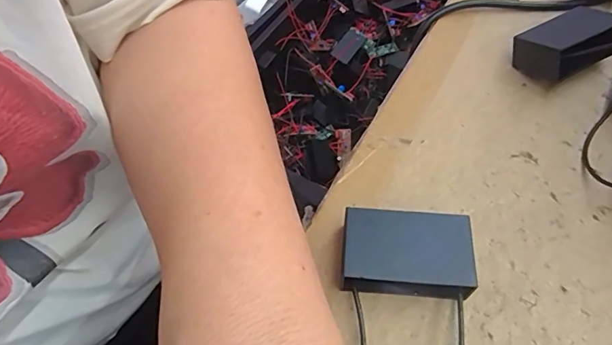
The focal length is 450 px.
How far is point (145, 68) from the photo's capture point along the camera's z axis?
19.7 centimetres

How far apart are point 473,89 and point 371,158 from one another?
71mm

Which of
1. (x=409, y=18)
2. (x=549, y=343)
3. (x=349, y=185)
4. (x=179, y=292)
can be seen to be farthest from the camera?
(x=409, y=18)

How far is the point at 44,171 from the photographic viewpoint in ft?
0.67

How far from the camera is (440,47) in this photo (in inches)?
9.78

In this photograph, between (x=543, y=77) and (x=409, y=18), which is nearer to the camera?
(x=543, y=77)

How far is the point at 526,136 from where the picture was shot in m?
0.22

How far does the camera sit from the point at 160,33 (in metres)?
0.20

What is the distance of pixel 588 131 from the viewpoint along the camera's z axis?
0.702ft

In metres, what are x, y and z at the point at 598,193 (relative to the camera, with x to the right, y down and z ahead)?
(0.129, 0.009, 0.197)

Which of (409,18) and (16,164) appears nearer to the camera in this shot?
(16,164)

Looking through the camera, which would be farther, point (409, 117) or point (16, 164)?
point (409, 117)

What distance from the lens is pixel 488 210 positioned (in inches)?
7.76

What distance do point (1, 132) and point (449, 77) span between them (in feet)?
0.67

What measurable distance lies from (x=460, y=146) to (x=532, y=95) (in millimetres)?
54

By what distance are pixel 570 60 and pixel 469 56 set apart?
0.168ft

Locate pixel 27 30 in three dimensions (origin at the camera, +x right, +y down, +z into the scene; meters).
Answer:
(-0.099, -0.051, 0.162)

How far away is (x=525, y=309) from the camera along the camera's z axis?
175 millimetres

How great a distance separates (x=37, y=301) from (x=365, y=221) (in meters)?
0.20

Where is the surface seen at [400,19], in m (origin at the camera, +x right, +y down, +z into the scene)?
(0.141, -0.227, 0.659)

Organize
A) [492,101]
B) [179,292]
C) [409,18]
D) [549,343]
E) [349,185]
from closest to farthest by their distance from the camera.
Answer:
1. [179,292]
2. [549,343]
3. [349,185]
4. [492,101]
5. [409,18]

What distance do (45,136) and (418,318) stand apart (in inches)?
6.44

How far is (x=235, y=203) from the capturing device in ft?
0.50
